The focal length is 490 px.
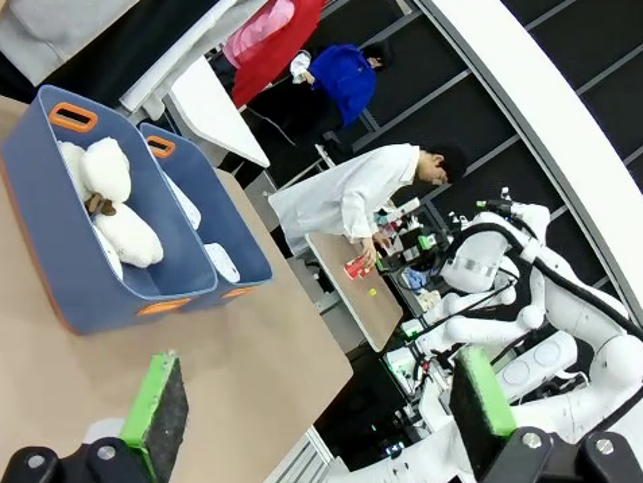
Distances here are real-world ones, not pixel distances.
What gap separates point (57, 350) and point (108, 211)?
0.602ft

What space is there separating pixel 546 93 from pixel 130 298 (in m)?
4.002

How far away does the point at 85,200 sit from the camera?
20.48 inches

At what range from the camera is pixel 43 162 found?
44.0 cm

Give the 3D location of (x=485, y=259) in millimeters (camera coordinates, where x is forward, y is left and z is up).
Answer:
(955, -333, -38)

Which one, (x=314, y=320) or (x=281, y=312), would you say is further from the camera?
(x=314, y=320)

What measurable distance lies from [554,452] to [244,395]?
0.618m

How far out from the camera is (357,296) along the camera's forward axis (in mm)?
2309

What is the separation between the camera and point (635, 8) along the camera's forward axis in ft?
11.102

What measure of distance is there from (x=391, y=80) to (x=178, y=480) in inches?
167.13

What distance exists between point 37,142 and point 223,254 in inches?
13.86

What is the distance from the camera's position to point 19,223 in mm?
454

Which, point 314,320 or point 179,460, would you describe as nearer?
point 179,460

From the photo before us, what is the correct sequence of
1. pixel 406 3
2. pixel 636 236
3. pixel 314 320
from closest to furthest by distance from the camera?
1. pixel 314 320
2. pixel 636 236
3. pixel 406 3

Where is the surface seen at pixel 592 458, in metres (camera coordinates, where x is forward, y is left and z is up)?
(0.087, -0.058, -0.047)

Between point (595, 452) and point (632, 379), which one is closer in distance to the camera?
point (595, 452)

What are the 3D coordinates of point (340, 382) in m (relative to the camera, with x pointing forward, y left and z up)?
(1.018, -0.040, -0.301)

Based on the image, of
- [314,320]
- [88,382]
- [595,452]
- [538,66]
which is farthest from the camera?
[538,66]

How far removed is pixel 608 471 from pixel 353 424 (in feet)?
6.999

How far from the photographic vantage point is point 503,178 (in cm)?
384.5

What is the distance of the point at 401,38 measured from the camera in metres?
4.268

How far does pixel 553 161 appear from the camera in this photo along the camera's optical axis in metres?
3.586

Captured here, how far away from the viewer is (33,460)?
84 millimetres
